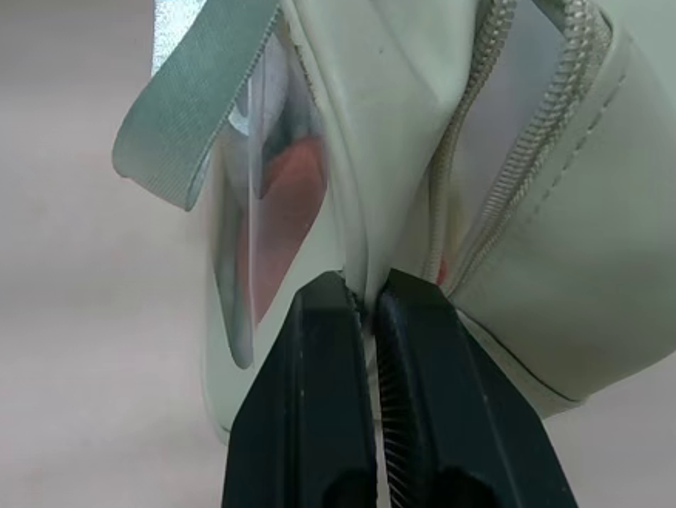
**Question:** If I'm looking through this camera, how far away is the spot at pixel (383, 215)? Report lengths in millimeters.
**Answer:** ~88mm.

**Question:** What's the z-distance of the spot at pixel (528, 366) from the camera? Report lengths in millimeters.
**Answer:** ~113mm.

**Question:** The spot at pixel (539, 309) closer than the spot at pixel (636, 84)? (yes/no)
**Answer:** No.

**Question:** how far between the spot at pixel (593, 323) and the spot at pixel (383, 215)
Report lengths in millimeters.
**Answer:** ~43mm.

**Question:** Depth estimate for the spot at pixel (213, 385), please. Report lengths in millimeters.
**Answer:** ~206mm.

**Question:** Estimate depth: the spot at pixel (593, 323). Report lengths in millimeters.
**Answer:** ~105mm.

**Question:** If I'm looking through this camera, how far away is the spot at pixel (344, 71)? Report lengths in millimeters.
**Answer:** ~84mm.

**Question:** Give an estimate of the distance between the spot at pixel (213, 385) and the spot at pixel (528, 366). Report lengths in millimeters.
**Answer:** ~123mm.

